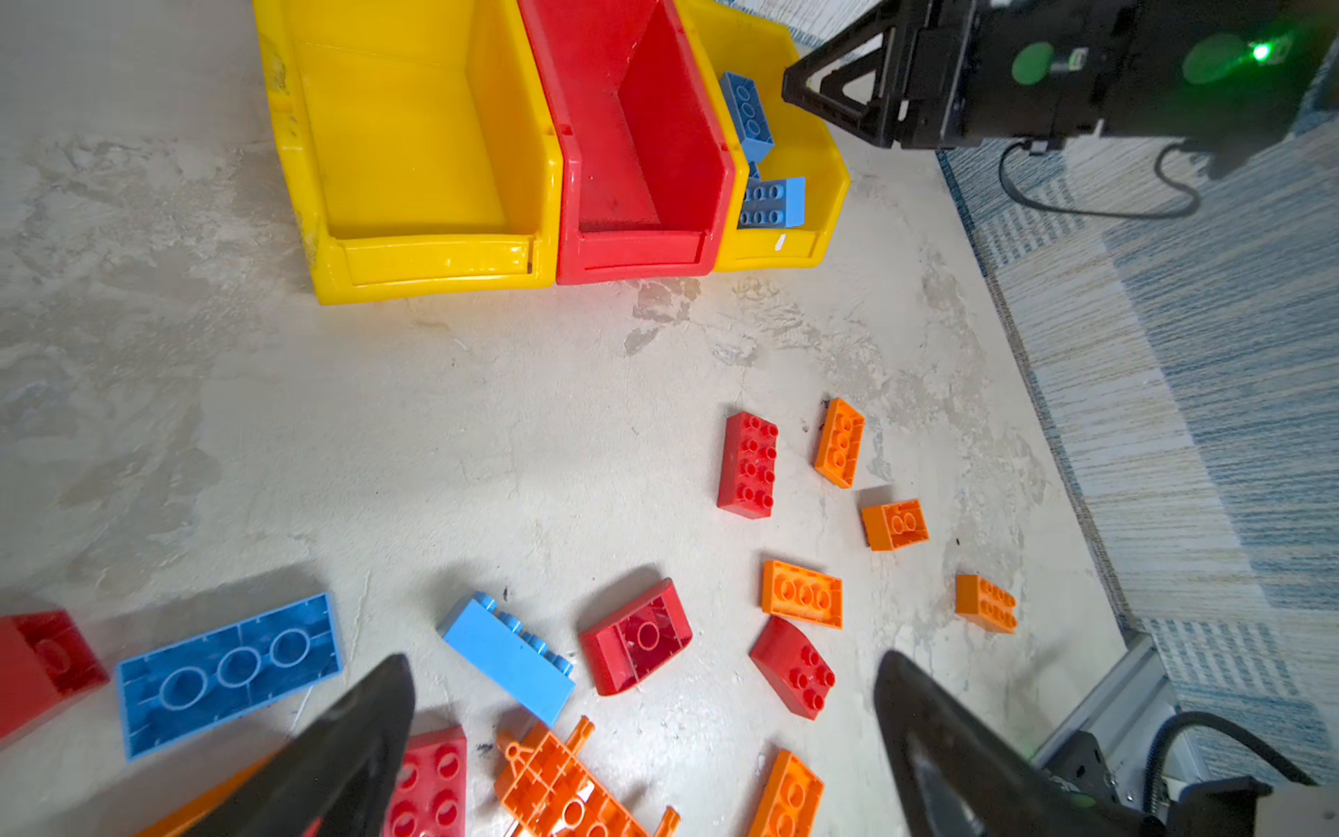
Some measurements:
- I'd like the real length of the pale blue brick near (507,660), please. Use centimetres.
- 6.6 cm.
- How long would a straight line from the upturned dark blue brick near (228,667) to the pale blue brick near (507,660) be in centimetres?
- 10.3 cm.
